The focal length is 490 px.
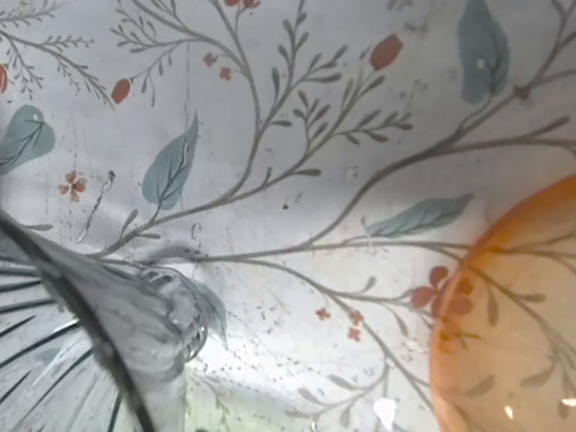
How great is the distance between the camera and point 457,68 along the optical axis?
0.491ft

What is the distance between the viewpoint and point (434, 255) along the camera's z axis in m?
0.16

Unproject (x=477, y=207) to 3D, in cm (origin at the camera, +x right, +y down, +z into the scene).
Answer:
(5.1, -0.3, 15.5)

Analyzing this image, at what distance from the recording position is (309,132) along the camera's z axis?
0.16 meters

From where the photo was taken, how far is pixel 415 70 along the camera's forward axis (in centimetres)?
15.1

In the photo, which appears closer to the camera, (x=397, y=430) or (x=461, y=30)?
(x=461, y=30)

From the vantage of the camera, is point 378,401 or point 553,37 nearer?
point 553,37

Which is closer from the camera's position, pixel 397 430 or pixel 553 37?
pixel 553 37

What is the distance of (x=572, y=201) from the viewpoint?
153 millimetres

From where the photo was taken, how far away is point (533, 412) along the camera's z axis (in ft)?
0.54

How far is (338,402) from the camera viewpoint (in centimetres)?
17.0

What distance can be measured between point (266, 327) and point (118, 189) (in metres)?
0.07

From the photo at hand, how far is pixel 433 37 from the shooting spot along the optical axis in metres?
0.15

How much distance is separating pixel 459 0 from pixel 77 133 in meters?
0.13

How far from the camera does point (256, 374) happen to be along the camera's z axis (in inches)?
6.73

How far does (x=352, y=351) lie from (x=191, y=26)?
0.362 feet

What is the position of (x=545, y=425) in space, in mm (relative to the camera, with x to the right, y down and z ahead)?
(69, 55, 164)

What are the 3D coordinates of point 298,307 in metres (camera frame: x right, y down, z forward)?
(0.001, 0.027, 0.166)

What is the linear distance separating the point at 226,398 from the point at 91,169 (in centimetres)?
9.0

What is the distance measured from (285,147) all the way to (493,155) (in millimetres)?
57
